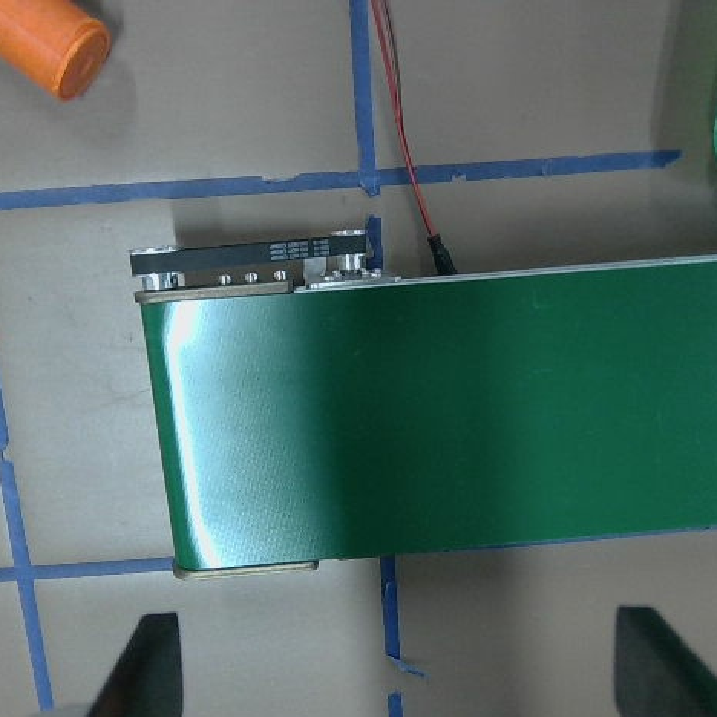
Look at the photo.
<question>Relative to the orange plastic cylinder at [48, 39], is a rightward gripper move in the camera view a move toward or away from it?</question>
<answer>Away from</answer>
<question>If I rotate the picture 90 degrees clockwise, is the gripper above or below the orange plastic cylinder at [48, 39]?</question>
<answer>Below</answer>
